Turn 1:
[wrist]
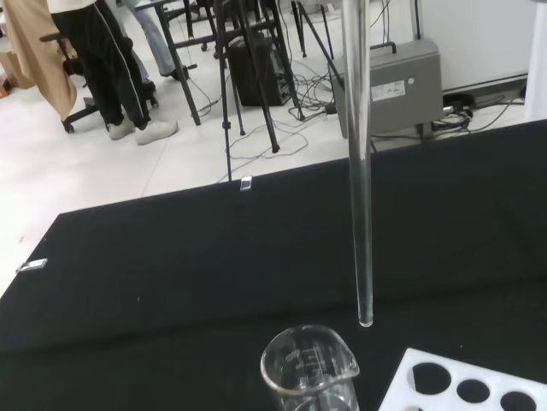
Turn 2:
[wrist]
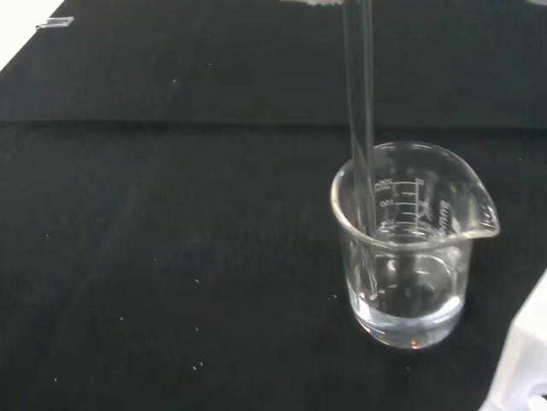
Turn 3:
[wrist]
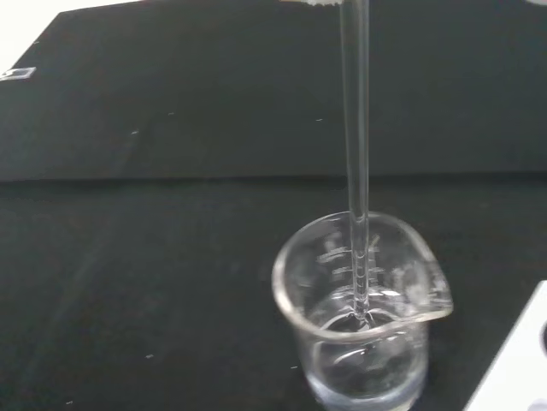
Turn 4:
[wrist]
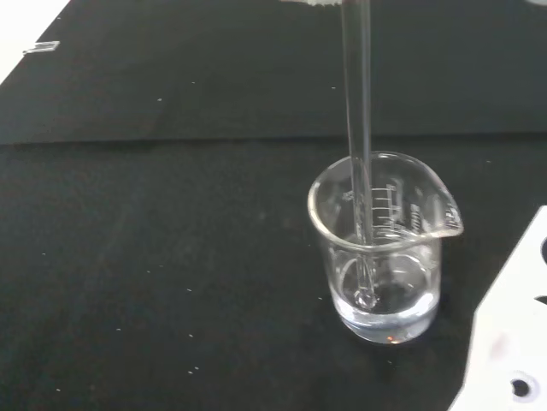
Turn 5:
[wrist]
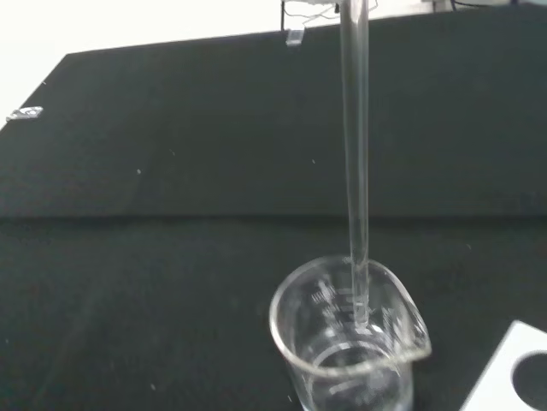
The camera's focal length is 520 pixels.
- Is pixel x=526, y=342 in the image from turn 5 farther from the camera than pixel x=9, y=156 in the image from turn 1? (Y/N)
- N
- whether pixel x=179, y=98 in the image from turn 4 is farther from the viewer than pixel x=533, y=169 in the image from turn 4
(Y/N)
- Y
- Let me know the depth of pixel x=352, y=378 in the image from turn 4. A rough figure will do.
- 0.3 m
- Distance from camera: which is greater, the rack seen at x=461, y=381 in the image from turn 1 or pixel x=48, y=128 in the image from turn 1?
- pixel x=48, y=128 in the image from turn 1
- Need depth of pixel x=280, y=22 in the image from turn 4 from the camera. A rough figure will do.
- 0.6 m
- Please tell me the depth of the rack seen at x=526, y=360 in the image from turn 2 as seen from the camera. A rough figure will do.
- 0.2 m
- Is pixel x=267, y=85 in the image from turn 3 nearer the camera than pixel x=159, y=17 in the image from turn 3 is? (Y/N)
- Y
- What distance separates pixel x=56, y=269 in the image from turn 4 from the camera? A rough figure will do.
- 0.4 m
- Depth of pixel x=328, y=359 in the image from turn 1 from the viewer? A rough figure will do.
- 0.4 m
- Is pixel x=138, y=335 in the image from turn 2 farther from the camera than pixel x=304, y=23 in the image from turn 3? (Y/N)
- N
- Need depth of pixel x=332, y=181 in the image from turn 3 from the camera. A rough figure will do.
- 0.4 m
